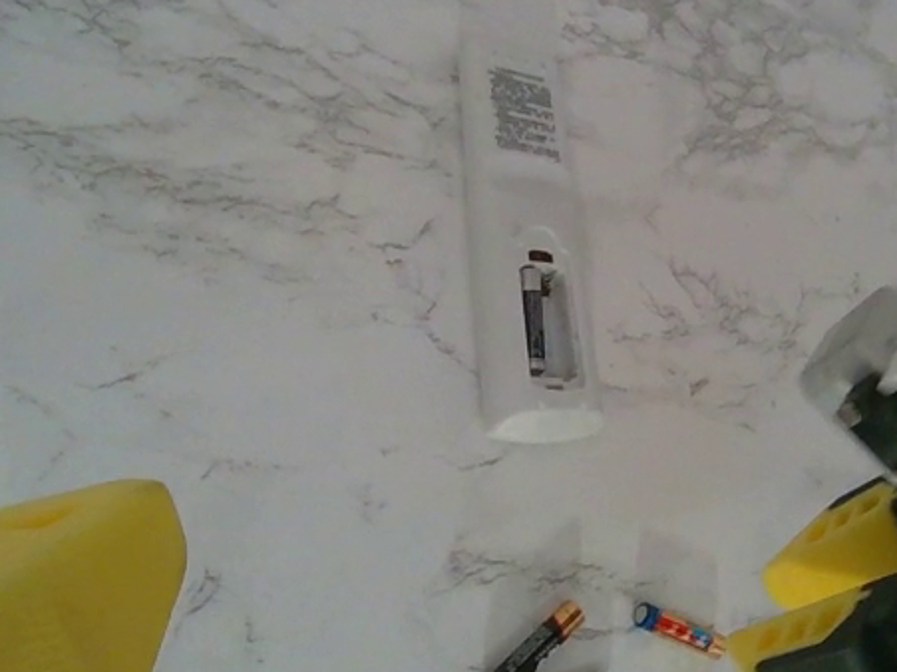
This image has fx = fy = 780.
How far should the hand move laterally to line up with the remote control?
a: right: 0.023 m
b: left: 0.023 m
b
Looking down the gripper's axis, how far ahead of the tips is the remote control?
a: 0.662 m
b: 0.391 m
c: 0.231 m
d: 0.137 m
c
